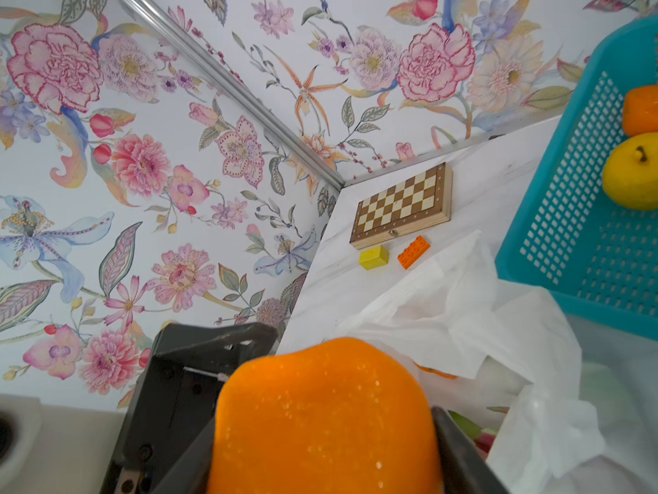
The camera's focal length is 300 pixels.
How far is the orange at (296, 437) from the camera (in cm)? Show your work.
Actual span ≈ 5.8 cm
Edges: (215, 437), (435, 437)
Span in the image = 435 - 215 = 220 px
Depth = focal length × actual span / span in the image = 300 × 5.8 / 220 = 7.9 cm
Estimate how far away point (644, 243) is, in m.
0.342
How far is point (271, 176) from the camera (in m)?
0.881
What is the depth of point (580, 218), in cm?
38.1
